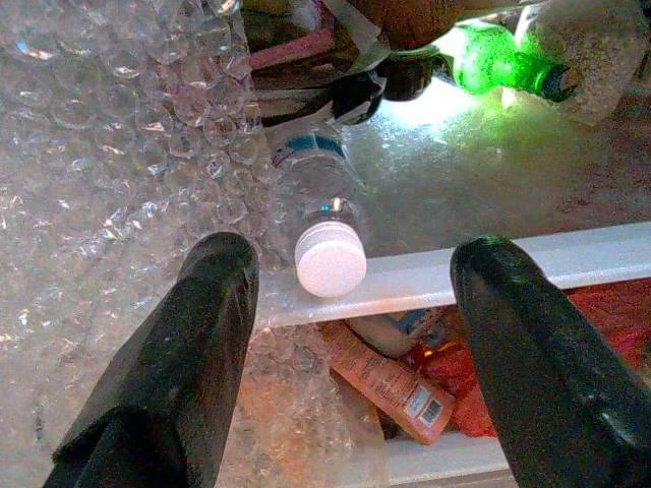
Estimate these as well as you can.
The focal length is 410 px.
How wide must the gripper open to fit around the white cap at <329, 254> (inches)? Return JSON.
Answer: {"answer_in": 1.2}
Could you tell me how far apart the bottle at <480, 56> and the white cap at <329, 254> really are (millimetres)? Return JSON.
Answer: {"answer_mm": 353}
